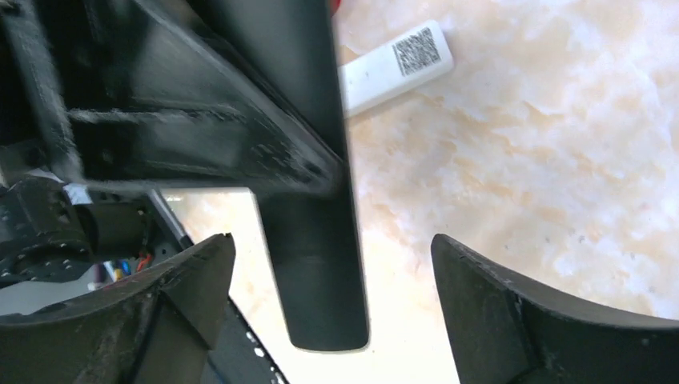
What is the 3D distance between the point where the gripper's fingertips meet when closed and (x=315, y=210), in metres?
0.028

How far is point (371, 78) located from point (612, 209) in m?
0.183

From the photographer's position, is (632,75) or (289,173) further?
(632,75)

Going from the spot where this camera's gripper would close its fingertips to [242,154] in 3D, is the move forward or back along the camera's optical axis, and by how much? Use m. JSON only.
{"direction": "back", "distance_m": 0.041}

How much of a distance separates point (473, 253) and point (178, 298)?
94 mm

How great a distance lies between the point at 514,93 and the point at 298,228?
19.4 centimetres

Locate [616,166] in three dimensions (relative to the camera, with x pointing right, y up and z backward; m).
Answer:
(0.175, 0.018, -0.216)

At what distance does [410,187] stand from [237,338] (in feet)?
0.742

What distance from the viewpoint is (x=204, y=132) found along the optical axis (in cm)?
10.5

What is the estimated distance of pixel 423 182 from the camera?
10.47 inches

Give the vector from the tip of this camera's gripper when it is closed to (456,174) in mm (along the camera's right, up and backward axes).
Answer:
(90, 36, -107)

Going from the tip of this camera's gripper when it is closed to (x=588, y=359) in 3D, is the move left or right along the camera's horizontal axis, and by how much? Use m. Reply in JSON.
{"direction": "right", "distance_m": 0.046}

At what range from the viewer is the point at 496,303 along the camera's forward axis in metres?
0.090

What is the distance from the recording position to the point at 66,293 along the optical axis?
1.484 feet

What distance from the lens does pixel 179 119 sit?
0.103 m

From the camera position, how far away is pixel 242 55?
0.105 metres

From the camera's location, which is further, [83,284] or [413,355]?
[83,284]

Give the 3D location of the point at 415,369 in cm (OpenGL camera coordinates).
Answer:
(5.9, -13.7, -27.0)

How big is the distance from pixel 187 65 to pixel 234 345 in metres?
0.315

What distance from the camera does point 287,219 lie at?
0.129 meters

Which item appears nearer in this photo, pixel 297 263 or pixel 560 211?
pixel 297 263

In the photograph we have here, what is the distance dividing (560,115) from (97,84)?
253 mm

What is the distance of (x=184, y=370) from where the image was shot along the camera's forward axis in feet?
0.338

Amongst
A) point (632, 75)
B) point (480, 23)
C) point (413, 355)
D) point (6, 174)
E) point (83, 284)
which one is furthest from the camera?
point (83, 284)

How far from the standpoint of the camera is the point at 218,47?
0.098 m

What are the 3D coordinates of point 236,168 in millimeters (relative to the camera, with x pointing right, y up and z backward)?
(-33, 8, -111)

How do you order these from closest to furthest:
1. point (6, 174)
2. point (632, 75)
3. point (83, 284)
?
1. point (6, 174)
2. point (632, 75)
3. point (83, 284)
